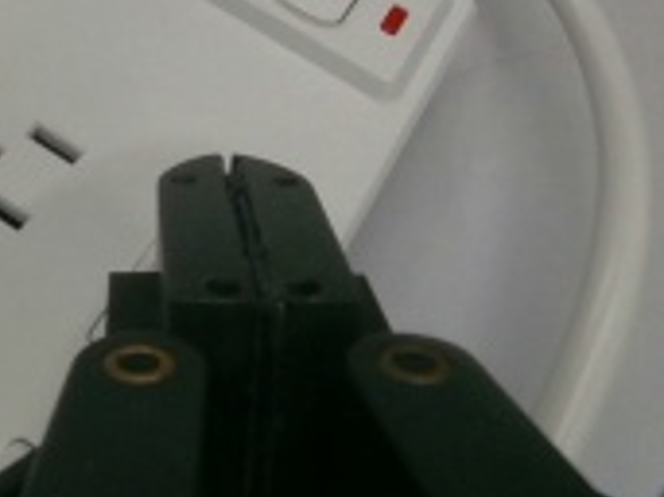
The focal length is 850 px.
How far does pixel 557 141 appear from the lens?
17.8 centimetres

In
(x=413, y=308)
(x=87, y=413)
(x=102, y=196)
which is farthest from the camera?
(x=413, y=308)

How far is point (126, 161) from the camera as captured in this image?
117 millimetres

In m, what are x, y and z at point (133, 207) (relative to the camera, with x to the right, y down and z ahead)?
(-0.027, -0.006, 0.115)

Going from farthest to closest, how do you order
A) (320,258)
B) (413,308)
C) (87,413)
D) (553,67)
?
(553,67), (413,308), (320,258), (87,413)

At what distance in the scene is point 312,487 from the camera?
0.085m

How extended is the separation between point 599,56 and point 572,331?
58 mm

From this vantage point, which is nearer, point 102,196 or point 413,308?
point 102,196

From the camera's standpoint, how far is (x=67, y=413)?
66 mm

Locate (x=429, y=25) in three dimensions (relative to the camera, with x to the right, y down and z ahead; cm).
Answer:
(1.6, -3.7, 14.4)

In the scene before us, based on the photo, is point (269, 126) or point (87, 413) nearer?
point (87, 413)

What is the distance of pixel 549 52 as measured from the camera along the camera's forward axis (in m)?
0.187

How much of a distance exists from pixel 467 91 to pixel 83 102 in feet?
0.279

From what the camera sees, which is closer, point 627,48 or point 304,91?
point 304,91

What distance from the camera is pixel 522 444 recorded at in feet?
0.226

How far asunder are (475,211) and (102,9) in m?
0.078

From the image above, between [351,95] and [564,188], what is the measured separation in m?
0.057

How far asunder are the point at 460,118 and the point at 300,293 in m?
0.099

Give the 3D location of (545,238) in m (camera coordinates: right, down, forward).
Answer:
(0.038, -0.002, 0.167)

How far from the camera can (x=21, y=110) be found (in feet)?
0.375

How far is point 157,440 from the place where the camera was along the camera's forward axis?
0.064m

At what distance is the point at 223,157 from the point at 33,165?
28mm

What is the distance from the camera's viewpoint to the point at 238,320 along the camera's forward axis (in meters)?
0.080
